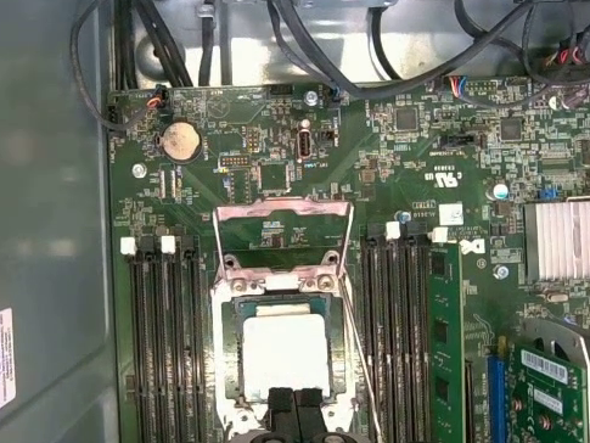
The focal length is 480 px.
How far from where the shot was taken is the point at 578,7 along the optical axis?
10.68 inches

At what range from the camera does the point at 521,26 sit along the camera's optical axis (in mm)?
274

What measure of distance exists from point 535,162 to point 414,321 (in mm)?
112

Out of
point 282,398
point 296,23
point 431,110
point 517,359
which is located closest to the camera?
point 282,398

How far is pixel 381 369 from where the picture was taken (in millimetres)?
265

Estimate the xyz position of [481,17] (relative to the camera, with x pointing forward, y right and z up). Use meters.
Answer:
(0.287, 0.109, 0.119)

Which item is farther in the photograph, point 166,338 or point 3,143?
point 166,338

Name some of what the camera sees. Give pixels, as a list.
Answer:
- cpu cover [251, 211]

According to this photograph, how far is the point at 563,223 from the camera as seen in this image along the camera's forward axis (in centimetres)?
26.4

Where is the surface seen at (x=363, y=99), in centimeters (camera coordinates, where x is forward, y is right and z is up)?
(26.7, 3.7, 6.7)

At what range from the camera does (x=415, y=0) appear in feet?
0.931

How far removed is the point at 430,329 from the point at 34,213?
19.8 cm

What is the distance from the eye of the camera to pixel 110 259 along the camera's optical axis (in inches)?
10.01

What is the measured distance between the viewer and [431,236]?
0.830 ft

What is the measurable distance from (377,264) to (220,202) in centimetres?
9.1

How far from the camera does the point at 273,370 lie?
25.4 cm

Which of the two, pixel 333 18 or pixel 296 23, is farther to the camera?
pixel 333 18

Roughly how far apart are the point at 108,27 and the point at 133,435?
0.227 meters
